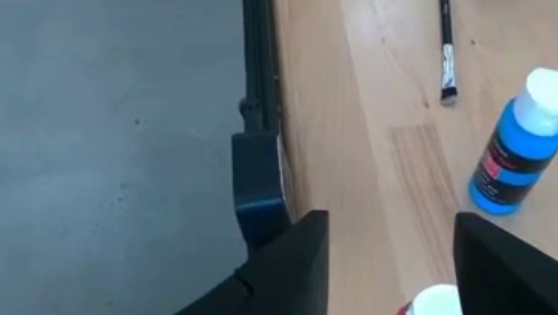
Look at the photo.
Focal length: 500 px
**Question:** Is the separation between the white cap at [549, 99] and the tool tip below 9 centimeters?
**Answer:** Nope

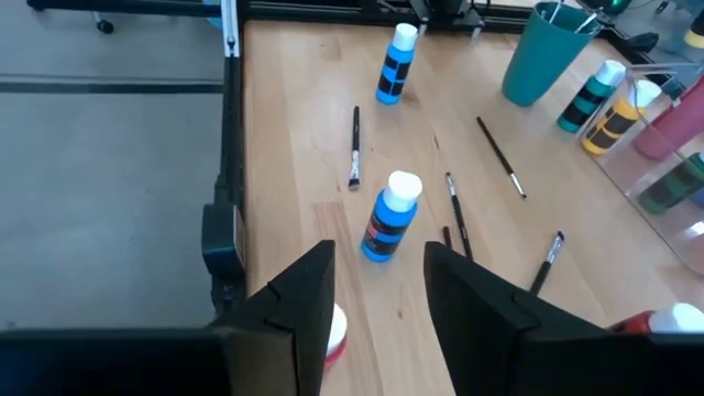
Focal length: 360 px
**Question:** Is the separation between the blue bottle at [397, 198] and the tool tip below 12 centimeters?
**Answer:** Nope

